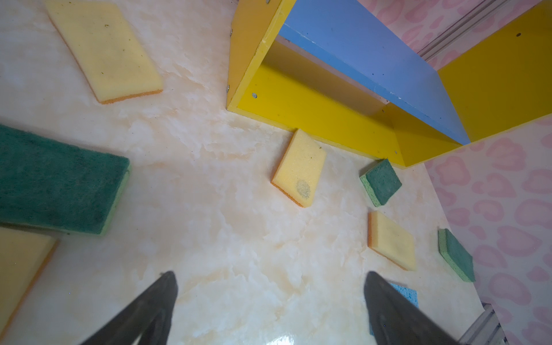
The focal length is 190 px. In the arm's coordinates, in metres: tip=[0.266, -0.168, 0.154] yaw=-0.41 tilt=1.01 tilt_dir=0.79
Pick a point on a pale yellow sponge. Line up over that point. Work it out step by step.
Pale yellow sponge: at (296, 178)
Where the gripper would land: (198, 278)
Offset right in the picture ≈ 0.122 m
Offset up in the picture ≈ 0.125 m
Picture right, in the arm's axes = (cos(yaw), sin(yaw)) = (cos(-0.41), sin(-0.41)) = (0.917, -0.399)
Picture up, in the arm's axes = (-sin(yaw), cos(yaw)) = (0.399, 0.917)
Move = offset right × picture right + offset up × picture up = 0.122 × (0.917, -0.399) + 0.125 × (0.399, 0.917) = (0.162, 0.066) m
Target = tip + move = (0.266, -0.168) + (0.162, 0.066) = (0.428, -0.102) m
Distance to move = √(0.162² + 0.066²) = 0.175 m
Lined up already (within 0.02 m)? 0.175 ≥ 0.02, so no
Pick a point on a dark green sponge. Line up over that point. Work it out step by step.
Dark green sponge: at (62, 182)
Where the gripper would land: (198, 278)
Offset right in the picture ≈ -0.127 m
Offset up in the picture ≈ 0.071 m
Picture right, in the arm's axes = (cos(yaw), sin(yaw)) = (cos(-0.41), sin(-0.41)) = (0.917, -0.399)
Picture up, in the arm's axes = (-sin(yaw), cos(yaw)) = (0.399, 0.917)
Move = offset right × picture right + offset up × picture up = -0.127 × (0.917, -0.399) + 0.071 × (0.399, 0.917) = (-0.088, 0.116) m
Target = tip + move = (0.266, -0.168) + (-0.088, 0.116) = (0.178, -0.052) m
Distance to move = √((-0.088)² + 0.116²) = 0.146 m
Lined up already (within 0.02 m)? 0.146 ≥ 0.02, so no
